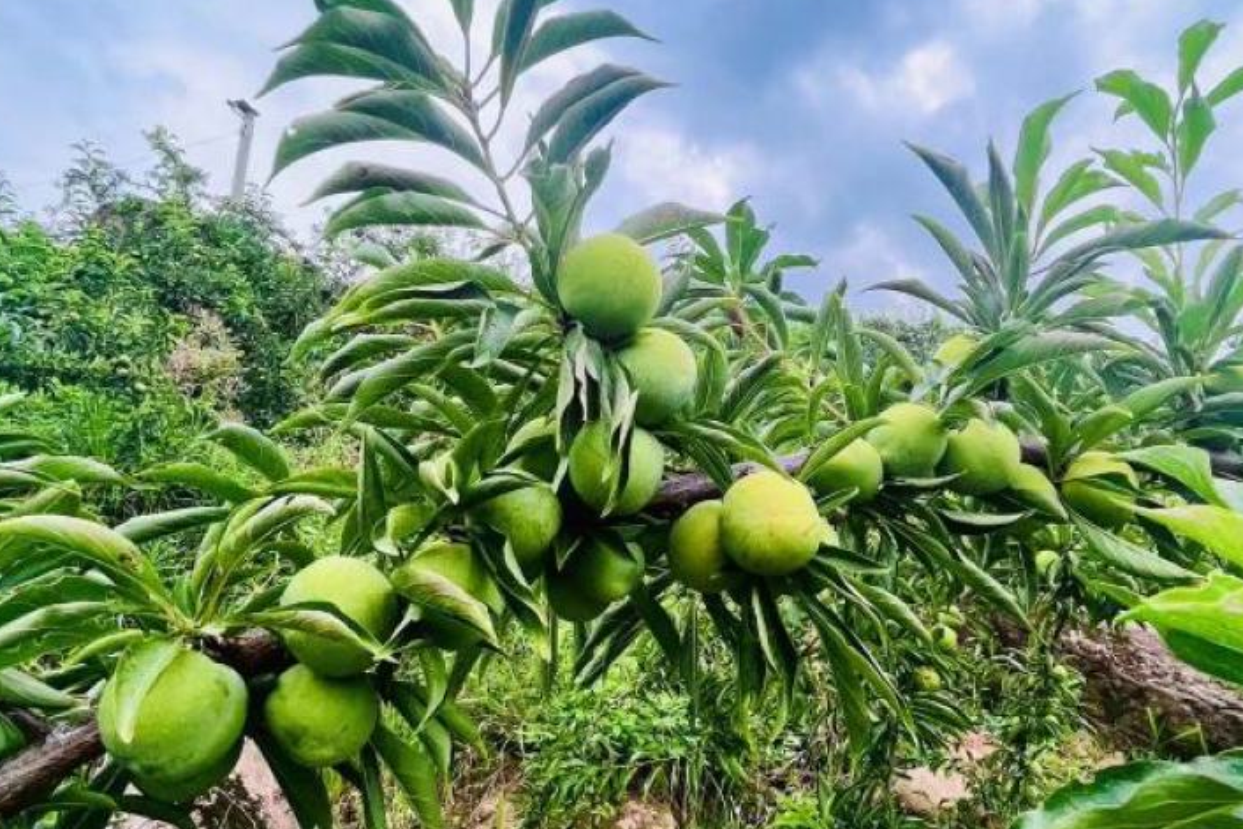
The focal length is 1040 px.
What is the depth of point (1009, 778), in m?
0.745
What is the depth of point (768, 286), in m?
0.624
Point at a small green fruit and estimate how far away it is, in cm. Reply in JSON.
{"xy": [173, 717], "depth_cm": 32.3}
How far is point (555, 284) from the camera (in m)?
0.396
